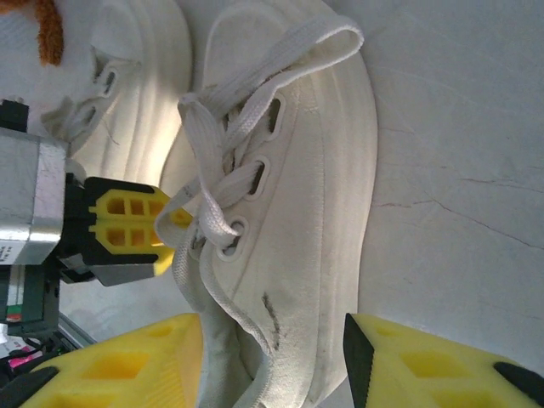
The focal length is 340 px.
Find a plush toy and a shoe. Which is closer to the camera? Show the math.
Plush toy: pixel (49, 37), depth ~ 39.4 cm
Shoe: pixel (280, 127), depth ~ 16.7 cm
Depths: 16.7 < 39.4
Answer: shoe
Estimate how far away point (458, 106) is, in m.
0.161
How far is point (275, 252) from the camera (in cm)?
16.2
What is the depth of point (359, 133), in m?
0.169
